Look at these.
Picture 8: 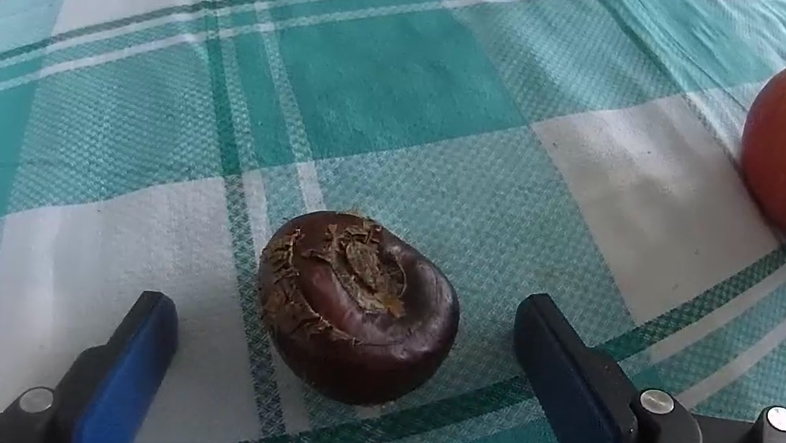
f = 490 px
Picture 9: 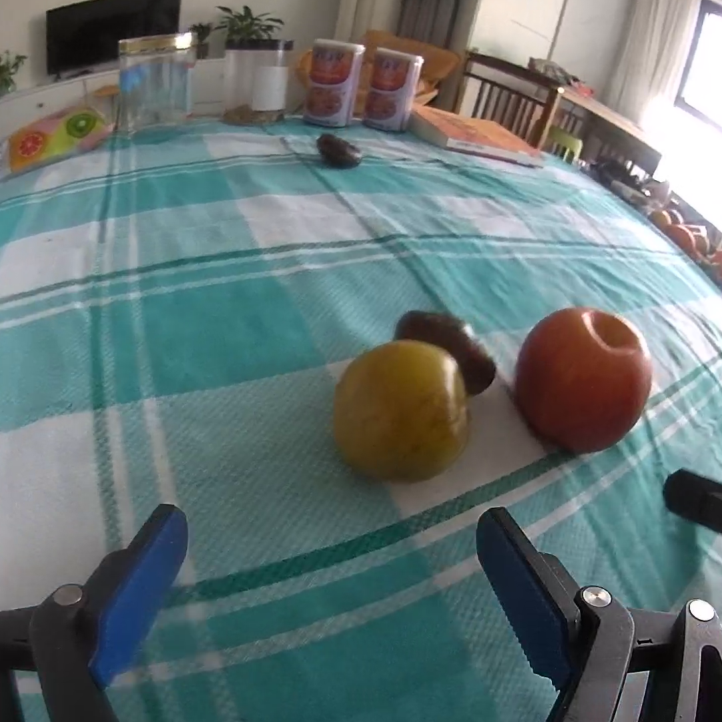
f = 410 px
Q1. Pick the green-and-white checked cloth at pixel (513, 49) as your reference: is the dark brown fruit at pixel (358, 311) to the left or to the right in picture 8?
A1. left

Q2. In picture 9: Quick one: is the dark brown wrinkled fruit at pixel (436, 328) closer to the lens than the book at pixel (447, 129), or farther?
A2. closer

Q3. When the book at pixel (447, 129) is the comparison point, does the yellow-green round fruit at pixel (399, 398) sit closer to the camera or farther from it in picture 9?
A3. closer

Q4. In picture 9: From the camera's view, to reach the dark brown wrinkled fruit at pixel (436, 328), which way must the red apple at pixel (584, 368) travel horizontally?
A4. left

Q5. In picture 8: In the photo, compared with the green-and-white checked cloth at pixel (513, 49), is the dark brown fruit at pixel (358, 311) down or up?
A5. down

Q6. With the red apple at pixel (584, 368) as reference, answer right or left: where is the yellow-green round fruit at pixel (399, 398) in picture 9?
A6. left

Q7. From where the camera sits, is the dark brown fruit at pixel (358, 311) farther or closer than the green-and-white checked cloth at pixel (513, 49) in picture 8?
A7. closer

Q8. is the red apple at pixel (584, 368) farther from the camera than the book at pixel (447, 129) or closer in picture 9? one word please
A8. closer

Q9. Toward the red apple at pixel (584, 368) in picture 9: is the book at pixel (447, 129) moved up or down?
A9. down

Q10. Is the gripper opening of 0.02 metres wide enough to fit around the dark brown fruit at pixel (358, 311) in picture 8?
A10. no

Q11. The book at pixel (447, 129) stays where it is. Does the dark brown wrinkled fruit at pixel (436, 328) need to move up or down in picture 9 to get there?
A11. up

